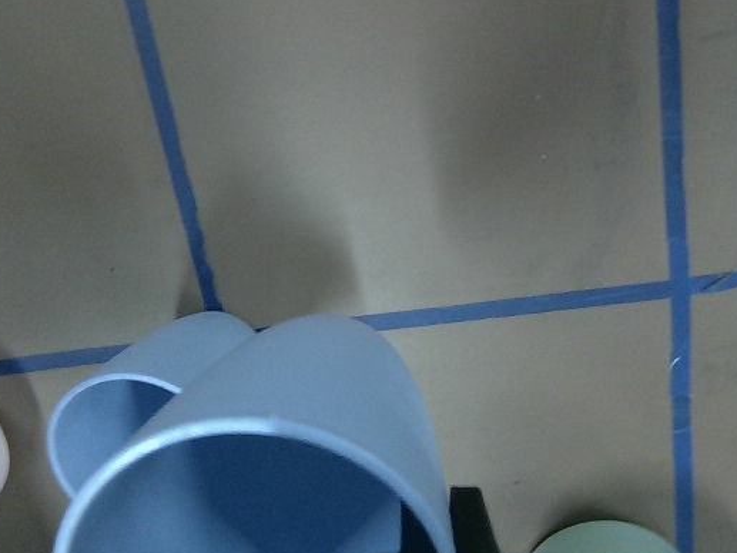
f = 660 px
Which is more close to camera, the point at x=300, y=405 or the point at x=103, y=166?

The point at x=300, y=405.

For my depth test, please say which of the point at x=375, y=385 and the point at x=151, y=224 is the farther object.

The point at x=151, y=224.

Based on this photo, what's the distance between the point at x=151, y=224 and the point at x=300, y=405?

25 cm.

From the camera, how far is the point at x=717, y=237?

32 cm.

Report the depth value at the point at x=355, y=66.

31 cm.

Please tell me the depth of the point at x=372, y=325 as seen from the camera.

35 cm.

